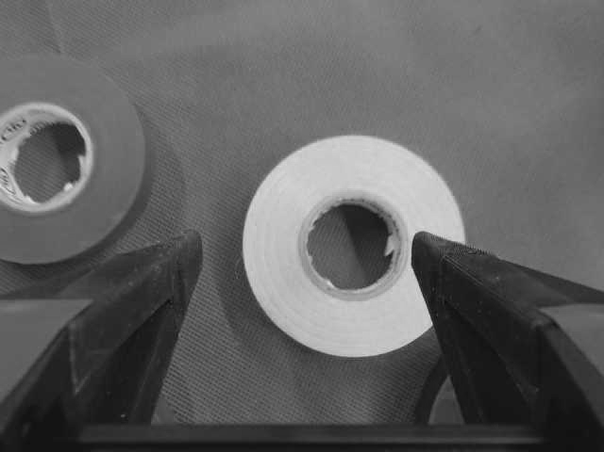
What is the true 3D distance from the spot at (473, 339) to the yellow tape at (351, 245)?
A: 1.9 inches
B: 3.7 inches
B
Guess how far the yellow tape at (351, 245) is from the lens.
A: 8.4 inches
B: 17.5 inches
A
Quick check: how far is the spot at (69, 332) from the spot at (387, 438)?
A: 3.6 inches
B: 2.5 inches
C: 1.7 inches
C
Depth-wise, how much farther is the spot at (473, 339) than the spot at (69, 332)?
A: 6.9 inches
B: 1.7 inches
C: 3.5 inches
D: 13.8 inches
B
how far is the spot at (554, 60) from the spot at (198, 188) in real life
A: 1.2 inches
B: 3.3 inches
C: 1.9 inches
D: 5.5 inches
D
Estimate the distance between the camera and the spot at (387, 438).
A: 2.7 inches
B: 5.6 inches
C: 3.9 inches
A
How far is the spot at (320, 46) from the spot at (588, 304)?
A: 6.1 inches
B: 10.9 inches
A
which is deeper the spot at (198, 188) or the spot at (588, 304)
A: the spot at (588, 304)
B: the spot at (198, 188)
B
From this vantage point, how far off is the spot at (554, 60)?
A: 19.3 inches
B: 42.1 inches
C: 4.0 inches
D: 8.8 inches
D
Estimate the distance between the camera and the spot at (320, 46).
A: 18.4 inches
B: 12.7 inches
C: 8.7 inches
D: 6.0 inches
C
